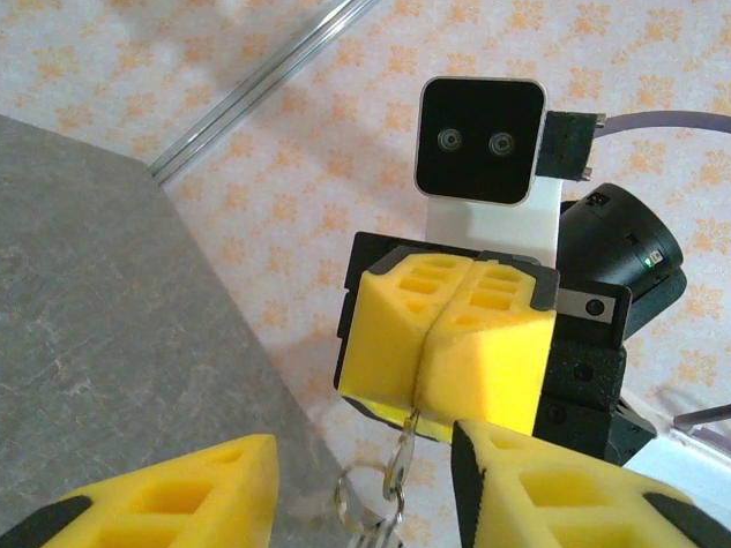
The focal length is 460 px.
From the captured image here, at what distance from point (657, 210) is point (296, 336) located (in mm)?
597

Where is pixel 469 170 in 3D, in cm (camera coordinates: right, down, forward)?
(3.7, -3.7, 16.4)

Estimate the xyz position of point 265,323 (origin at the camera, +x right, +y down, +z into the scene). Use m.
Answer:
(-0.178, 0.088, 0.802)

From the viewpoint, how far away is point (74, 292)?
478 millimetres

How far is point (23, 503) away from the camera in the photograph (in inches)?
12.46

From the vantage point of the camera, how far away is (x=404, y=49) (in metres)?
0.746

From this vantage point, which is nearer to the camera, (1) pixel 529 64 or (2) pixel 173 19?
(2) pixel 173 19

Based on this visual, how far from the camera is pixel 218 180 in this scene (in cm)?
82.5

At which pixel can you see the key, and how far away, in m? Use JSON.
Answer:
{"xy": [410, 419], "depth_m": 0.095}

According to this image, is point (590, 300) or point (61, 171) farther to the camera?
point (61, 171)

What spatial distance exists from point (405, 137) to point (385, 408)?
69.1 cm

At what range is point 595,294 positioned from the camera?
161 millimetres

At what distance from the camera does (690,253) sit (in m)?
0.657

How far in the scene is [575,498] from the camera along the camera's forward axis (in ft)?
0.232

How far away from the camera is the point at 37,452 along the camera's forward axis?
345 mm

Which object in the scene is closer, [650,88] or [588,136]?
[588,136]

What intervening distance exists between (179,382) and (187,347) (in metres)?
0.064

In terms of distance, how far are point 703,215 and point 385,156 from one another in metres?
0.477
